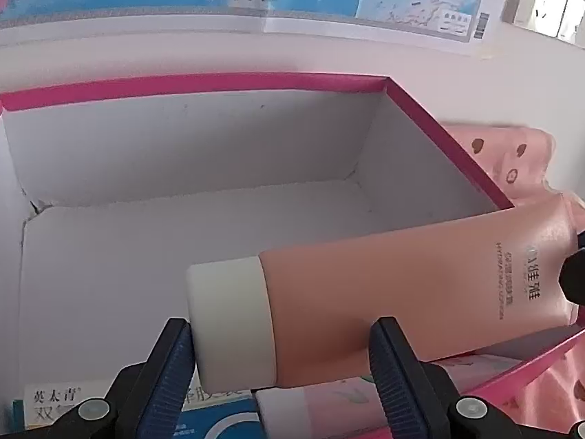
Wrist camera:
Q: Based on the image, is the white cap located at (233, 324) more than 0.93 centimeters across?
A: yes
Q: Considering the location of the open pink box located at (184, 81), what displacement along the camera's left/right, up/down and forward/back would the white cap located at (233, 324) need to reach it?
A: left by 5.3 centimeters, up by 12.1 centimeters, forward by 15.4 centimeters
